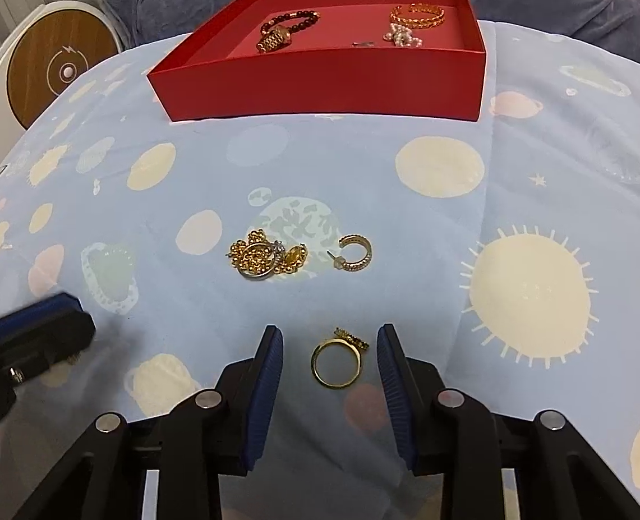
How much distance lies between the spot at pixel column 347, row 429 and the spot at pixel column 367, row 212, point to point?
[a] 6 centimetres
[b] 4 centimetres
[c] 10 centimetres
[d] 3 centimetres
[c]
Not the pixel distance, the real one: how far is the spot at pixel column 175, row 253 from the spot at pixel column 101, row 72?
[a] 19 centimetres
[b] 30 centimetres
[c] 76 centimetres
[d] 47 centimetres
[d]
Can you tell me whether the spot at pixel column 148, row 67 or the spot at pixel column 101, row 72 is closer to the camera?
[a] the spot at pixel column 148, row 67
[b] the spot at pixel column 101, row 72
[a]
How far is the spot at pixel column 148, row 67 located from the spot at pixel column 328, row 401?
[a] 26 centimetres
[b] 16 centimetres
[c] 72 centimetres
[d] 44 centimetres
[d]
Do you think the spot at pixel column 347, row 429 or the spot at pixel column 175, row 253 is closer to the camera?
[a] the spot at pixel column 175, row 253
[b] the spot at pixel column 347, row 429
[b]
